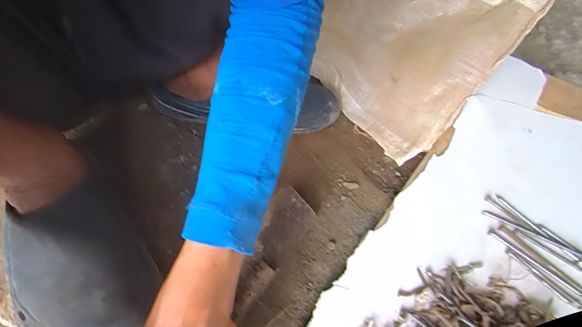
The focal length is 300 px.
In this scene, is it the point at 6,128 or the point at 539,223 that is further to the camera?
the point at 539,223

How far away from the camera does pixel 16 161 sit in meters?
0.257

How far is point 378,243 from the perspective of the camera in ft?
1.119

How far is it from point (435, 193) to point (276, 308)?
9.40 inches

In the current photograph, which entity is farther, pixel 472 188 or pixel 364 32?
pixel 364 32

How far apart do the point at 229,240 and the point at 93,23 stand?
0.772 ft

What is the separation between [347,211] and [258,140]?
0.683 ft

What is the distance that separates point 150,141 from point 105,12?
0.199m

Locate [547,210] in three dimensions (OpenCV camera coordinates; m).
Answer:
(0.307, 0.057, 0.362)

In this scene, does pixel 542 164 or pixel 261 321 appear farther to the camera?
pixel 542 164

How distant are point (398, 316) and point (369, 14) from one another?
0.465m

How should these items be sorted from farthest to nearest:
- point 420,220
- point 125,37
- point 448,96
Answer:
point 448,96
point 420,220
point 125,37

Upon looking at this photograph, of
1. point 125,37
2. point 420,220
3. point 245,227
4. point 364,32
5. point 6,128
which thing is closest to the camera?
point 245,227

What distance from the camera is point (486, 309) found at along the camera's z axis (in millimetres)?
300

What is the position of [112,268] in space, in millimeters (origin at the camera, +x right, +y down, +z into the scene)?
(-169, 100, 288)

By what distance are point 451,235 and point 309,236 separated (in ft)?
0.532

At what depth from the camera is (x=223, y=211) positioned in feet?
0.649

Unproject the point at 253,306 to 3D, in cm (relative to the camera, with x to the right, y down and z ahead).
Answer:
(-3.9, 14.8, 31.5)

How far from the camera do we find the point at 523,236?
0.351 metres

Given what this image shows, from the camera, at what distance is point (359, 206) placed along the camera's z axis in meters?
0.386

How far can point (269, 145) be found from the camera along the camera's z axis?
21.4cm

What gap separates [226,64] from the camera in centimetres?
23.2

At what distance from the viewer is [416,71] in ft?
1.504
